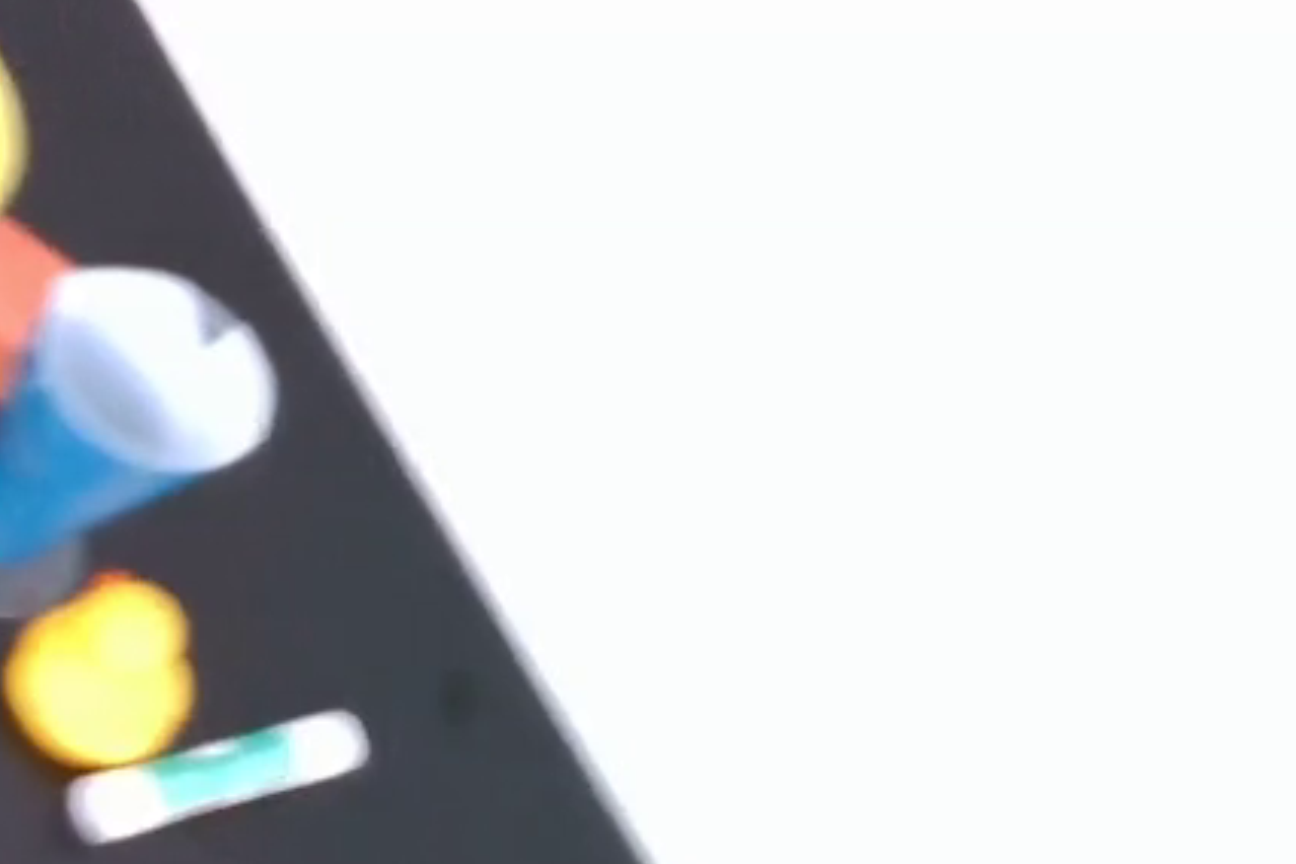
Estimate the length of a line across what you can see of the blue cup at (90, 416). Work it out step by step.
True size ≈ 5.5 cm
Opposite edges: (42, 316), (134, 505)
Size in the image = √((134 − 42)² + (505 − 316)²) = 210 px
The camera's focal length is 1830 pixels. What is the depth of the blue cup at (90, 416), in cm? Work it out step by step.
Depth = focal length × true size / size in the image = 1830 × 5.5 / 210 = 47.9 cm
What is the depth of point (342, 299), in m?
0.702
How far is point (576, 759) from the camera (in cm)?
70.4
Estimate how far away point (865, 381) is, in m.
0.630
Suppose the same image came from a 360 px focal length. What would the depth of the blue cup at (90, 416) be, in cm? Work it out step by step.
Depth = focal length × true size / size in the image = 360 × 5.5 / 210 = 9.4 cm
